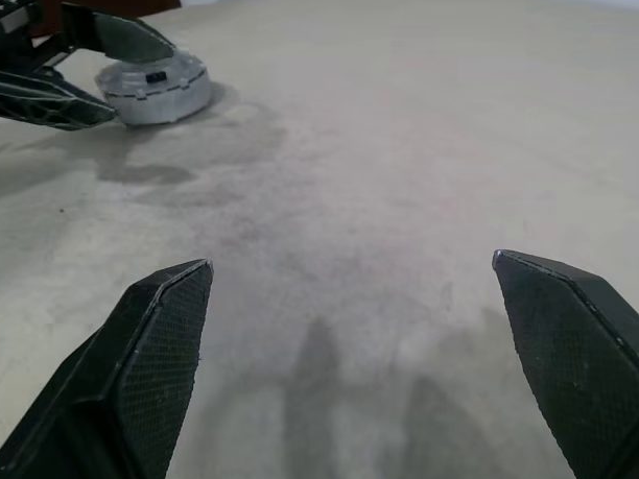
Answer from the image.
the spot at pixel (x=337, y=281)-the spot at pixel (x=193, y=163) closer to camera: The spot at pixel (x=337, y=281)
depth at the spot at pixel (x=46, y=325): 19.4 centimeters
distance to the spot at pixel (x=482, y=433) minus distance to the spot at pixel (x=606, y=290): 6.4 centimeters
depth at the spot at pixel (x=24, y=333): 19.1 centimeters
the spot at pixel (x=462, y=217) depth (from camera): 22.1 centimeters
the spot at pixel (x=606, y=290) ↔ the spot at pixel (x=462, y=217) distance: 15.3 centimeters
